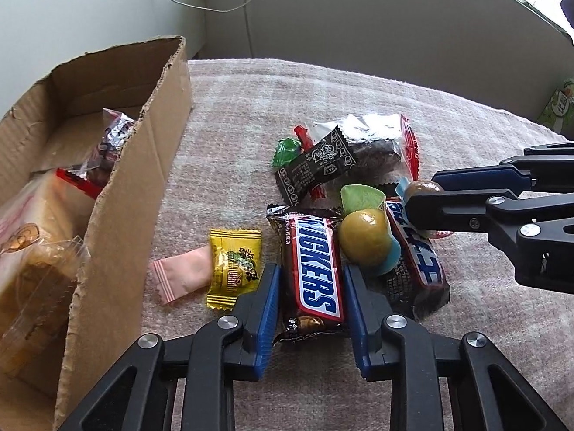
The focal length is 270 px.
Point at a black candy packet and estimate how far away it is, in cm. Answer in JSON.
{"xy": [330, 156], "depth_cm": 15.1}
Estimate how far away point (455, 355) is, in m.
0.06
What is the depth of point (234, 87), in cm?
22.7
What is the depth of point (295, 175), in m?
0.16
